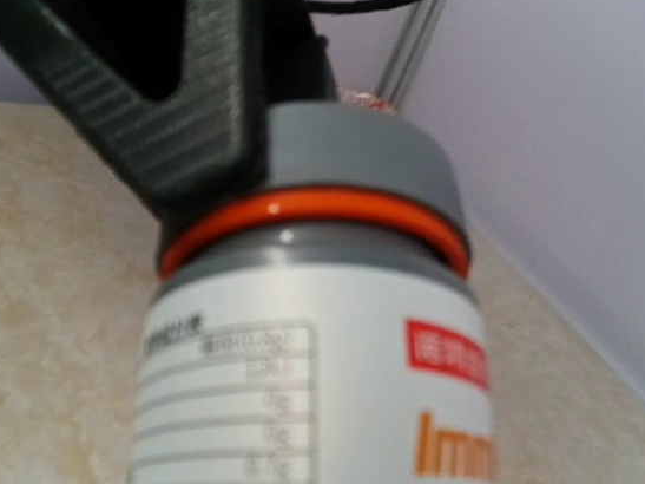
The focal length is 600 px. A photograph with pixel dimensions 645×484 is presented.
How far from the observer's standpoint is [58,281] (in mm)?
410

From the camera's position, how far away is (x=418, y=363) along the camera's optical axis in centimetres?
6.8

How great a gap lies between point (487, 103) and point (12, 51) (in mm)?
748

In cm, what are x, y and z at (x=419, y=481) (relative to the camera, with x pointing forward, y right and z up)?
(6.1, 1.0, -2.5)

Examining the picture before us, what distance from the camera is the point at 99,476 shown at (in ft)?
0.99

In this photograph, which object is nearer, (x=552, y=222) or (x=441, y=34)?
(x=552, y=222)

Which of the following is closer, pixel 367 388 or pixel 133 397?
pixel 367 388

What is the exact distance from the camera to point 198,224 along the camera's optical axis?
8.0 centimetres

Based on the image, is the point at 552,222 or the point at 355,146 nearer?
the point at 355,146

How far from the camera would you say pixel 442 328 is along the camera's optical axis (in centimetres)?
7.2

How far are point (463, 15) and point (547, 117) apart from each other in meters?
0.21

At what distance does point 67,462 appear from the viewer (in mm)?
302

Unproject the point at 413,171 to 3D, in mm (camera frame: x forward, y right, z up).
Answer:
(83, 13, 10)

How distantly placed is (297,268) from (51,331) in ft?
1.16

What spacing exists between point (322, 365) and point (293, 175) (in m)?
0.03

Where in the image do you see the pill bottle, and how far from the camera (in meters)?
[315,358], 0.065 meters

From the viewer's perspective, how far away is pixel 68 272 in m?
0.42

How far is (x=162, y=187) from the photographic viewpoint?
75mm
